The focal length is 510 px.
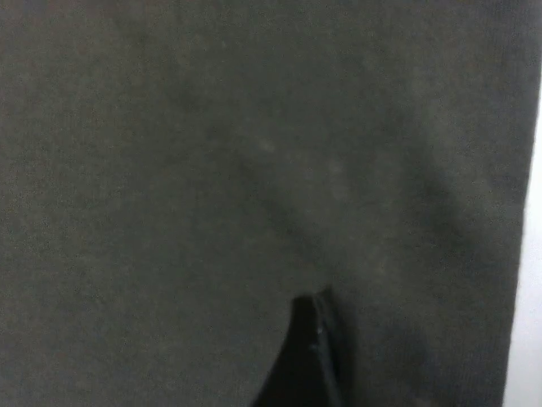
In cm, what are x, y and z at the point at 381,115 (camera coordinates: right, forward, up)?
(2.6, 11.8, 2.0)

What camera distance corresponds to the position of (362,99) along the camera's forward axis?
0.388 ft

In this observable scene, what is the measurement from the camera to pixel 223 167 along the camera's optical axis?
124 millimetres

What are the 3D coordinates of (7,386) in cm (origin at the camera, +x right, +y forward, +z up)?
(-6.7, 12.9, -4.7)

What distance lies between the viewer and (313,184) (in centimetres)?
12.3

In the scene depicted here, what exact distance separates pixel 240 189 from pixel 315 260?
2.5cm

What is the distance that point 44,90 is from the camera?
0.12 meters

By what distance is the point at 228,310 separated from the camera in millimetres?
126

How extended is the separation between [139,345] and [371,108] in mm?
81

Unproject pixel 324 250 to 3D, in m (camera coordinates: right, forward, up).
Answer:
(0.013, 0.123, -0.011)

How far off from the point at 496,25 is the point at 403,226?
0.153ft

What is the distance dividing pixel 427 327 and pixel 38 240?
3.76 inches

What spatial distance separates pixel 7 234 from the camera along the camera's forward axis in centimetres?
12.6

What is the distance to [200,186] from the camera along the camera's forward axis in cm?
12.5

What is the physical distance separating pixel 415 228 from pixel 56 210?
0.09 meters

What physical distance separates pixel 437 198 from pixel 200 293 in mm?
61

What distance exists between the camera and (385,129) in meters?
0.12

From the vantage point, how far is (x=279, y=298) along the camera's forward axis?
125mm
